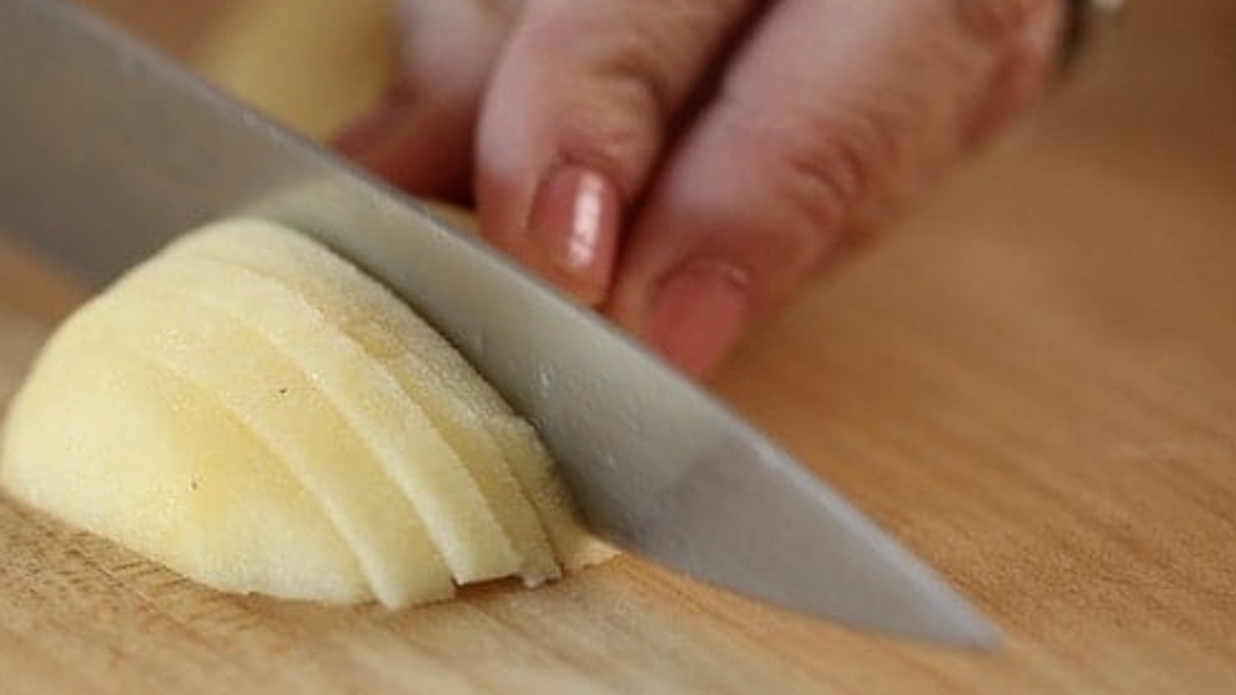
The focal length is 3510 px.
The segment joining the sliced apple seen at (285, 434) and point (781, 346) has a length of 88 mm.
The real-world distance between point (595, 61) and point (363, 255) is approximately 38 mm.
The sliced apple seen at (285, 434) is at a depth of 329 mm.
